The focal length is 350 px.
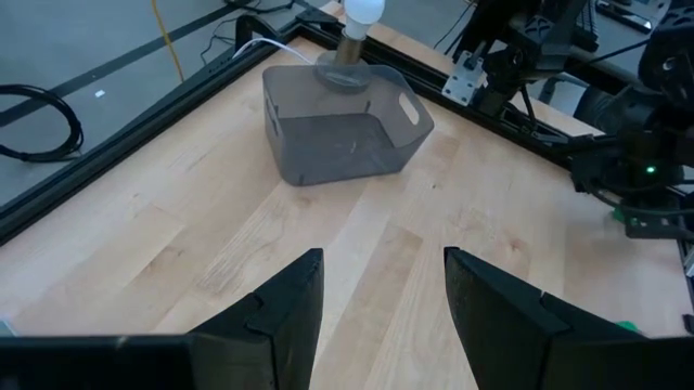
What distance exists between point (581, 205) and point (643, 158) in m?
0.141

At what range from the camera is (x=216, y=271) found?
13.71 inches

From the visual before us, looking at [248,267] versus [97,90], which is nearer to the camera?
[248,267]

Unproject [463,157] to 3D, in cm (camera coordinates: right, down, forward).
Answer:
(17.7, -6.4, 54.7)

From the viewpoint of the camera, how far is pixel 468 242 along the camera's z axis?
1.471ft

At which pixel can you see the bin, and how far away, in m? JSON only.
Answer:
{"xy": [338, 124], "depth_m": 0.522}

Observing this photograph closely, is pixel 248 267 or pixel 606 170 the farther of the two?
pixel 606 170

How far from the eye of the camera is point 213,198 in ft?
1.298

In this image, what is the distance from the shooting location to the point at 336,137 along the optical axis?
0.504 metres

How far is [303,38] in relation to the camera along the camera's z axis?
0.635 m

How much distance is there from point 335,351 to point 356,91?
1.200ft

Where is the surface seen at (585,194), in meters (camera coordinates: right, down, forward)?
(0.382, -0.007, 0.566)

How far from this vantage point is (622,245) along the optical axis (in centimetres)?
51.4

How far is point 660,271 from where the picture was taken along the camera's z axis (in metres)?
0.499

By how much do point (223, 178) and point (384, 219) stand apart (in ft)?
0.656

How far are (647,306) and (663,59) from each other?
0.307 metres

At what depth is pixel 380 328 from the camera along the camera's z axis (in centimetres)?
35.3

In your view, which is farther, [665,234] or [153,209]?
[665,234]
